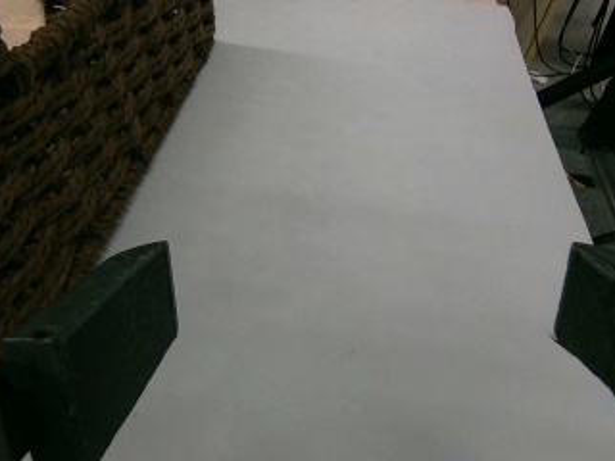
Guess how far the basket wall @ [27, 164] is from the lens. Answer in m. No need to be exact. 0.14 m
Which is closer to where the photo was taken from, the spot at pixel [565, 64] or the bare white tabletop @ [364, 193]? the bare white tabletop @ [364, 193]
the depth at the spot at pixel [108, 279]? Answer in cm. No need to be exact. 7 cm
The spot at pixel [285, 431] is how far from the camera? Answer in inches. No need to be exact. 5 in
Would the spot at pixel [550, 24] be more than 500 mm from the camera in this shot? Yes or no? yes
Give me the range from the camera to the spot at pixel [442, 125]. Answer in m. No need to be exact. 0.25 m
